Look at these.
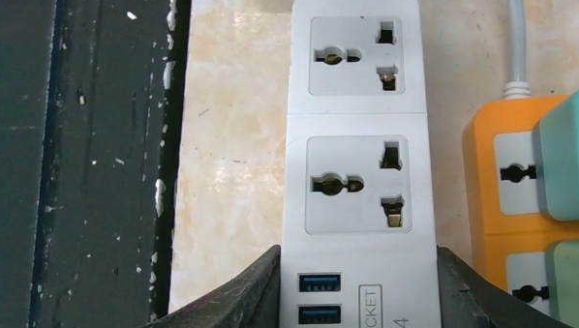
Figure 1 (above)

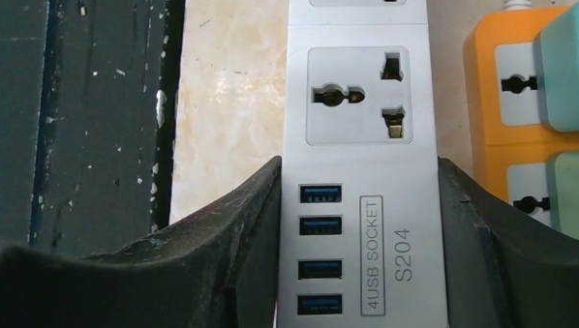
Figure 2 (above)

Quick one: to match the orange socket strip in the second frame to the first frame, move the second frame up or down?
Down
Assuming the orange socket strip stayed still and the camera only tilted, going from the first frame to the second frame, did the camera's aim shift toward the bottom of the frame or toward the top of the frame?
Toward the bottom of the frame
